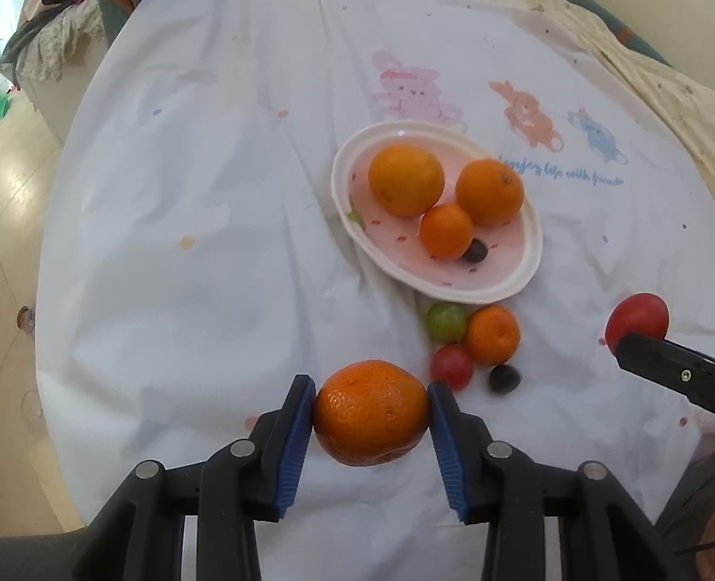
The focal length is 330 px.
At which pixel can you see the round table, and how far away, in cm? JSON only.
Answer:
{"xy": [164, 281], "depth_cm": 19.0}

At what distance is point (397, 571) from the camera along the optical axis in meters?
0.145

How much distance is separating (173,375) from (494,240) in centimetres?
28.3

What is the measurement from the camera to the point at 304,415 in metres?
0.098

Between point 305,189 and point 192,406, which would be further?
point 305,189

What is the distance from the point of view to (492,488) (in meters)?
0.063

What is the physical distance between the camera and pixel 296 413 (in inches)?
3.63

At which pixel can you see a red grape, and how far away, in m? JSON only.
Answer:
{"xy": [451, 367], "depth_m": 0.211}

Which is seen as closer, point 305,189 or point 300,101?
point 305,189

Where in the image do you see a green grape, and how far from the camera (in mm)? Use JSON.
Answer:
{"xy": [444, 321], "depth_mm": 222}

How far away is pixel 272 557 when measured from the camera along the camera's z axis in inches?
5.49

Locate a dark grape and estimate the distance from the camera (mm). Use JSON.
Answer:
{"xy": [503, 379], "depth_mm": 221}

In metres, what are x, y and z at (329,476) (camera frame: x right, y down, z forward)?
(-0.018, 0.110, 0.174)

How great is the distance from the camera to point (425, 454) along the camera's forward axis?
0.194 metres

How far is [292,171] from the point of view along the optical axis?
0.257 meters

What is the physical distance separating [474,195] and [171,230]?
0.789 feet

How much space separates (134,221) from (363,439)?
8.58 inches

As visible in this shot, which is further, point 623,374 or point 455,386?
point 623,374

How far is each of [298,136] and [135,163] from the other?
15.0cm

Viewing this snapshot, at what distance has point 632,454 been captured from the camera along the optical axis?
0.665ft

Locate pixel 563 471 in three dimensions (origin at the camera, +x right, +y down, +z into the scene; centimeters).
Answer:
(5.4, 4.8, 6.5)
